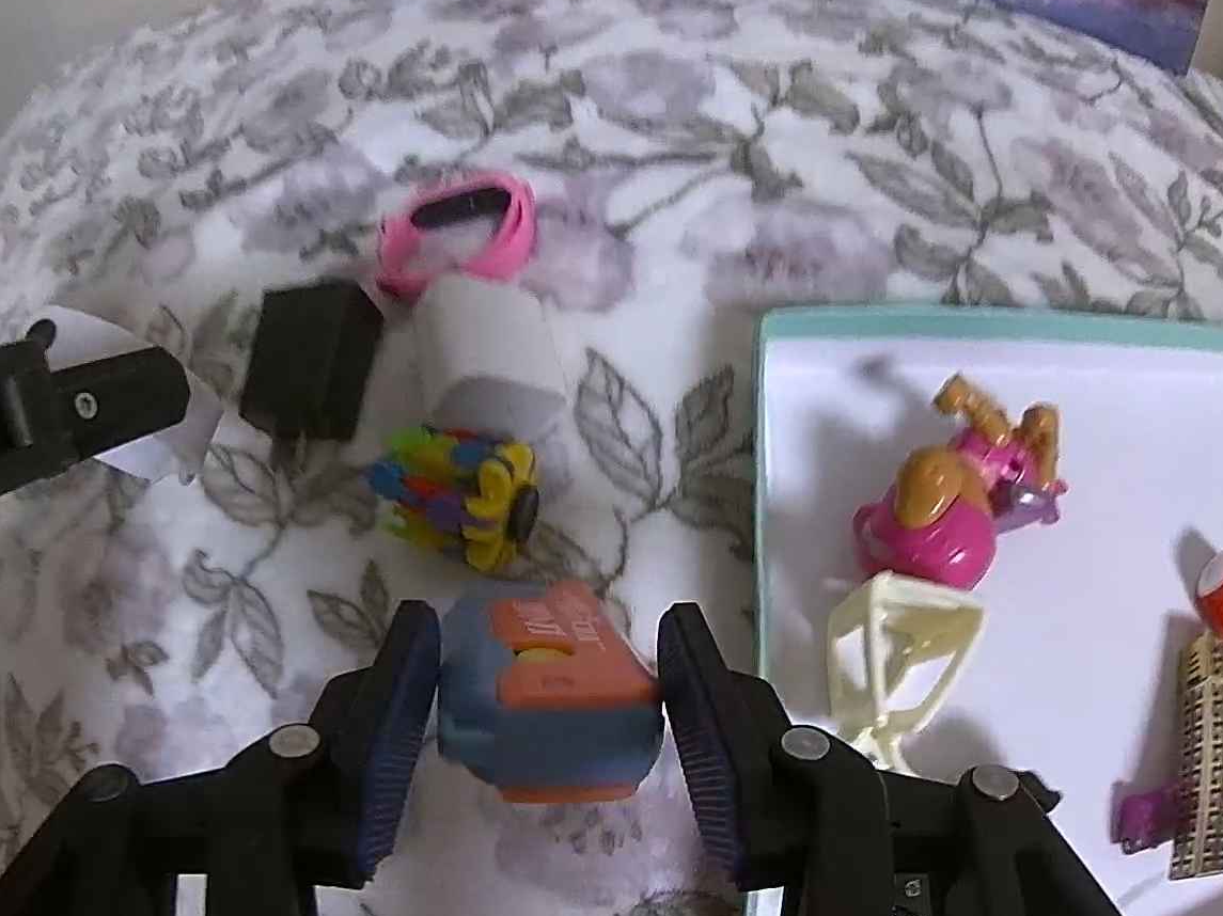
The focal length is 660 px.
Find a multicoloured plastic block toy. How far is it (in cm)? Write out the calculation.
Position in the image: (466, 500)
Endpoints: (368, 483), (537, 514)
Size in the image = √((537 - 368)² + (514 - 483)²) = 172 px
Physical size ≈ 4.9 cm
Distance from the camera = focal length × physical size / size in the image = 660 × 4.9 / 172 = 18.8 cm
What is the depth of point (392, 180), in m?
0.28
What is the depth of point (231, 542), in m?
0.22
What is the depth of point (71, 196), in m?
0.36
